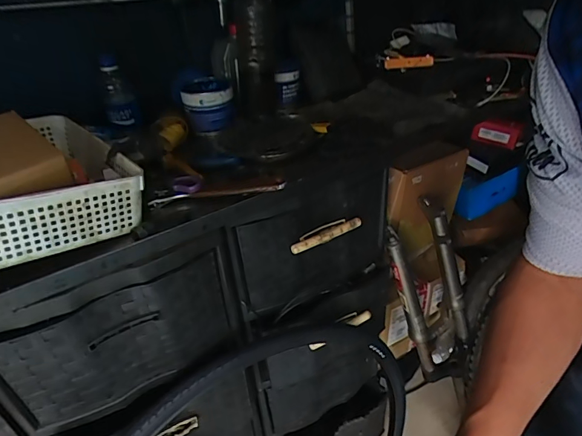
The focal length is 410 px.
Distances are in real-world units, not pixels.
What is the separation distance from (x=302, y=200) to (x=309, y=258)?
128mm

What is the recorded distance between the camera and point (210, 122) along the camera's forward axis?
795mm

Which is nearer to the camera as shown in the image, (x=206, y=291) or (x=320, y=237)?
(x=206, y=291)

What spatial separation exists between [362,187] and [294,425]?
2.002ft

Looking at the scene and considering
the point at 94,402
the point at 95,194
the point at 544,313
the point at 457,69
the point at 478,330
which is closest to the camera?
the point at 544,313

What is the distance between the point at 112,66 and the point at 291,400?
776 mm

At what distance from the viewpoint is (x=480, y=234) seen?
1.11m

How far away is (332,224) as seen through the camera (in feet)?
2.34

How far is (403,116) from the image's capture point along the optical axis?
0.81 meters

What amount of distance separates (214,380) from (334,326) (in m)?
0.24

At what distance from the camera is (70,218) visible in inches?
19.08

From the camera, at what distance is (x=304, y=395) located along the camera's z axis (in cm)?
92.8

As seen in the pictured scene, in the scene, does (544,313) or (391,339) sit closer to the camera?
(544,313)

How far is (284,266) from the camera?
0.71 m

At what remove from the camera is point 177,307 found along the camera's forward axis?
59.4 centimetres

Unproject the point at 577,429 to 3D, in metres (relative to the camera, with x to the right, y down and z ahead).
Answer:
(0.431, 0.318, 0.613)

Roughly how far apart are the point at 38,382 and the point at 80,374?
0.05m

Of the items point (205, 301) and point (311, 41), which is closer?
point (205, 301)

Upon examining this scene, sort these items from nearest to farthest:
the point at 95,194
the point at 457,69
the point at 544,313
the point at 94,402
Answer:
the point at 544,313, the point at 95,194, the point at 94,402, the point at 457,69

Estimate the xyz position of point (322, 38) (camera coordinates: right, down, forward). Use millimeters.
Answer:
(71, -411, 934)

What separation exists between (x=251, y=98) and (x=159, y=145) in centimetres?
20.7

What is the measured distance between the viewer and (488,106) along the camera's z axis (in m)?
0.85

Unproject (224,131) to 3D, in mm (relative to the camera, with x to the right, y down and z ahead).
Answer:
(-127, -163, 772)
